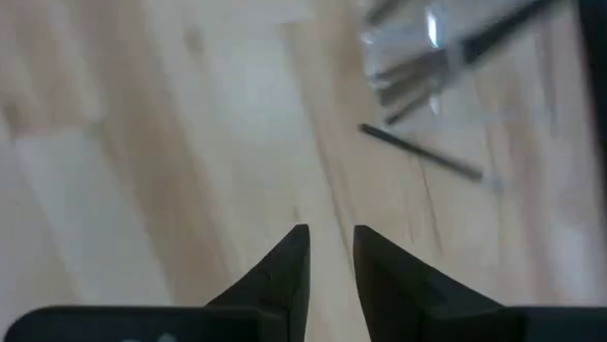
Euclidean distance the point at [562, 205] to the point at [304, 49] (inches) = 10
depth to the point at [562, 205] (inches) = 11
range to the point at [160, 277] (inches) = 7
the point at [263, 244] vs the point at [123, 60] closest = point at [123, 60]
